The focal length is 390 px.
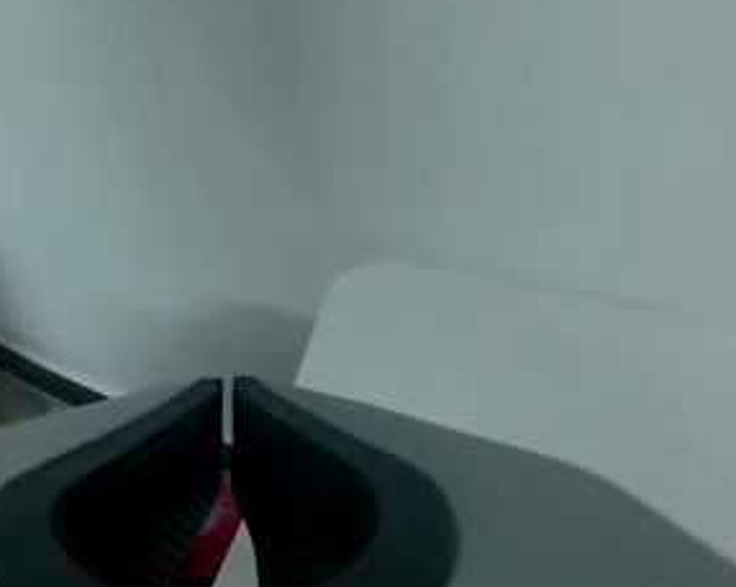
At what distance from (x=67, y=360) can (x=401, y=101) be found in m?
0.581

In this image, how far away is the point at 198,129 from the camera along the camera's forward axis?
0.260m

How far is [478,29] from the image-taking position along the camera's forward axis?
21.7 centimetres

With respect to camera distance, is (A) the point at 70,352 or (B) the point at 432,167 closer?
(B) the point at 432,167

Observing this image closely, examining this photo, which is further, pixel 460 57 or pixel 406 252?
pixel 406 252

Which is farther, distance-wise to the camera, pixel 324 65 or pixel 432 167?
pixel 432 167

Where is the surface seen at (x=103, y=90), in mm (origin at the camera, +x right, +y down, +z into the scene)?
(-207, -161, 235)

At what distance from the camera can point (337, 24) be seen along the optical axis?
0.703 feet

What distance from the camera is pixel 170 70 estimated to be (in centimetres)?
22.9

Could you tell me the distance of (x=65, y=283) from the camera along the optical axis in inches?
15.01

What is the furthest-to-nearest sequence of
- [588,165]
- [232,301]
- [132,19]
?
[232,301] > [588,165] > [132,19]

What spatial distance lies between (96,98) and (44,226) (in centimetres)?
18.7

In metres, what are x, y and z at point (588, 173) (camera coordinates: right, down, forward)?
(0.164, -0.078, 0.278)

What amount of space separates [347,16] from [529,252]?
22.3 centimetres

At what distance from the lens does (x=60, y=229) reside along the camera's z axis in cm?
32.9

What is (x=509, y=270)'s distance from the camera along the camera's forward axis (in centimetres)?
33.1

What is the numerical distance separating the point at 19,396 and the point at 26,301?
0.260 metres

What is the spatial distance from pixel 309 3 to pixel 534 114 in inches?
6.58

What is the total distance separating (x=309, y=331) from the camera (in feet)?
1.285

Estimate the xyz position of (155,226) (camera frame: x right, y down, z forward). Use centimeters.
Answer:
(-19.4, -5.7, 32.0)

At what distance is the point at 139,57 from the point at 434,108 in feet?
0.730

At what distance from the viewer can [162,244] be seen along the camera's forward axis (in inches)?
13.14

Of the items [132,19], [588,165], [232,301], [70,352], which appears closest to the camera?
[132,19]
